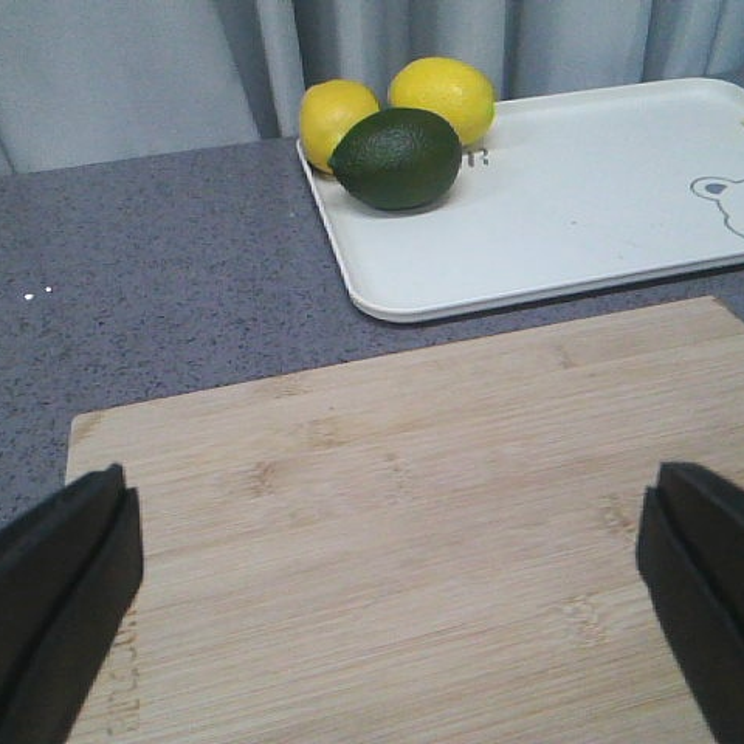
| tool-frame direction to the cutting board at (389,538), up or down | down |
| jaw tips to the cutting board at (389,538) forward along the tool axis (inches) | 6 |
